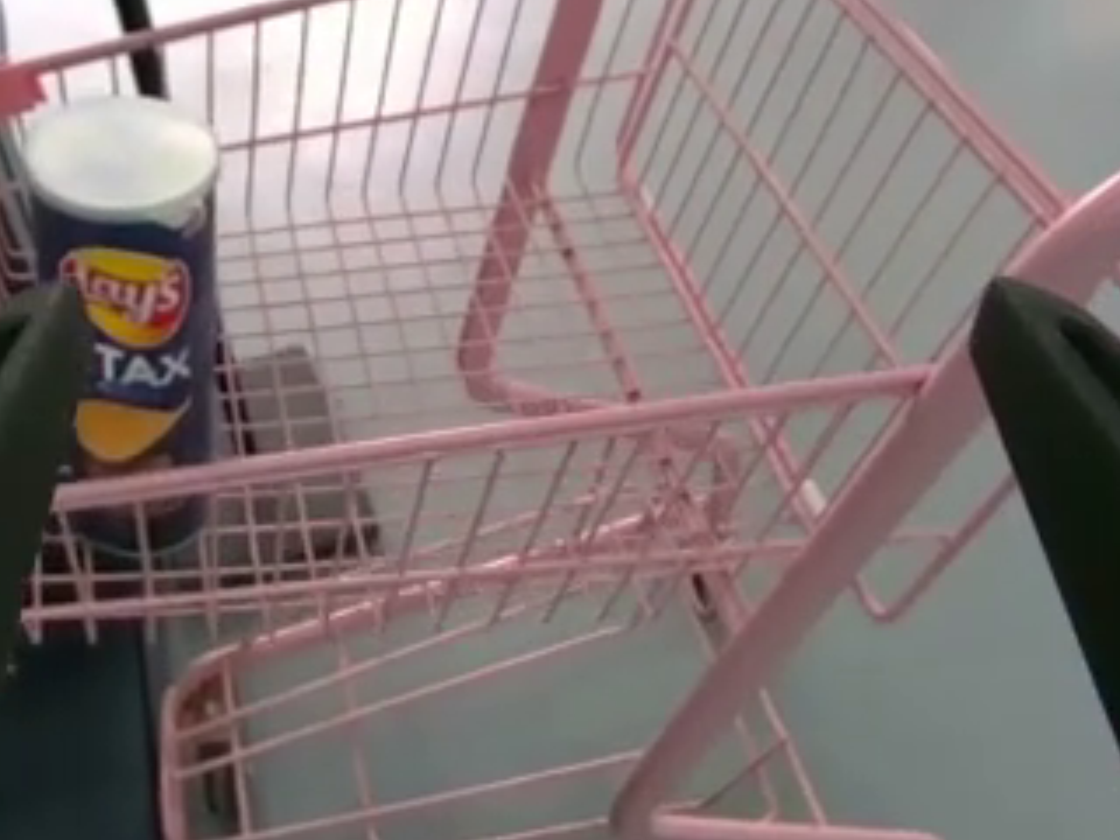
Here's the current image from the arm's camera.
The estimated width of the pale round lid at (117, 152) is 6.7cm.
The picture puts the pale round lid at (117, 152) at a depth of 40.5cm.
